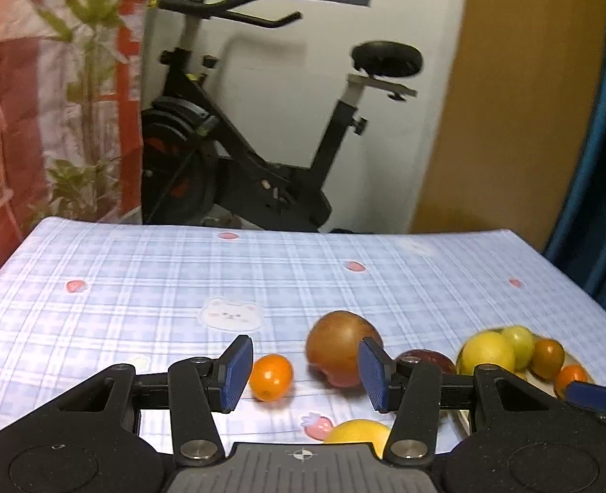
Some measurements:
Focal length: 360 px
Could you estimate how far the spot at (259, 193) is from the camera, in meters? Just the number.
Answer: 1.172
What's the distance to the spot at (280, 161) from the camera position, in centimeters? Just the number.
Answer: 139.6
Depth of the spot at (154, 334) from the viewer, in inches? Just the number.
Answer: 12.4
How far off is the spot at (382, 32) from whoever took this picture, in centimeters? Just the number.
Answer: 108.2
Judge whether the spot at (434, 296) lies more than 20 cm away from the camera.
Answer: yes
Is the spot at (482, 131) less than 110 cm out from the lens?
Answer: yes
